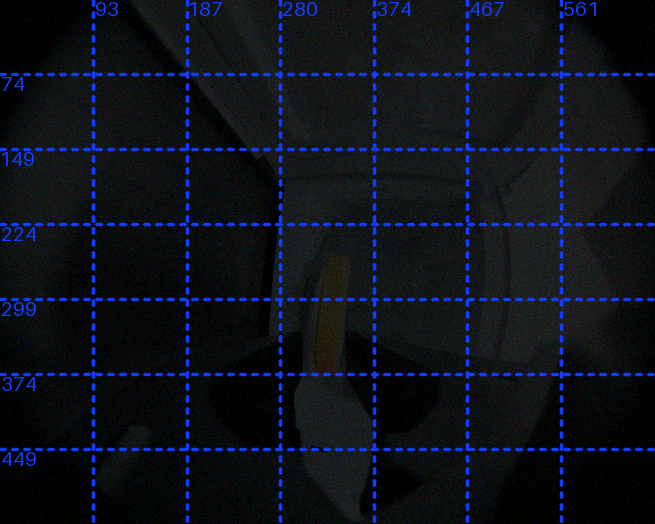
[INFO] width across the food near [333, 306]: 2.3 cm
